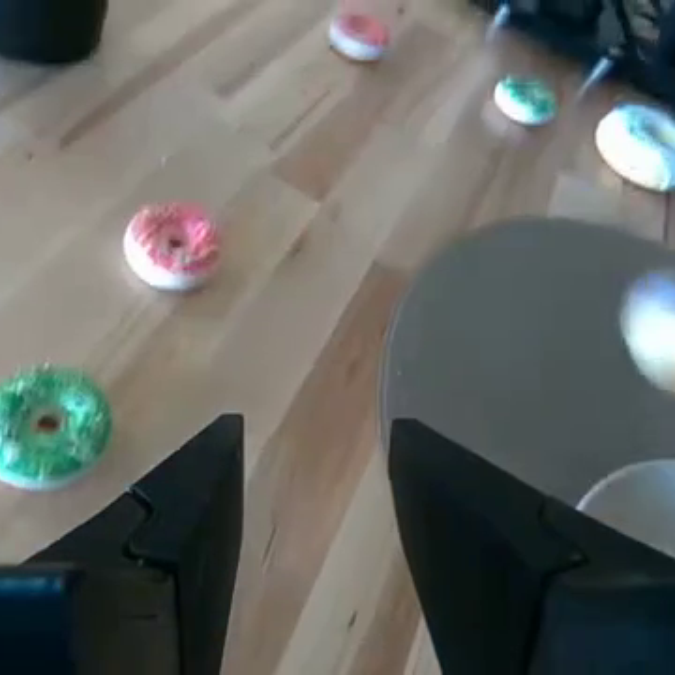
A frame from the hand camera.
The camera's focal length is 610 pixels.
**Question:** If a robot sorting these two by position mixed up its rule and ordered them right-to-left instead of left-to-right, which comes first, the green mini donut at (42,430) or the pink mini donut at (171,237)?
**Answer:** The pink mini donut.

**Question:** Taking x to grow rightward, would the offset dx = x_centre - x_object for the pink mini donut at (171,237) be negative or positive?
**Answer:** Positive.

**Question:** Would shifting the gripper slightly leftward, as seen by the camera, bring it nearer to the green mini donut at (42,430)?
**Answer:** Yes.

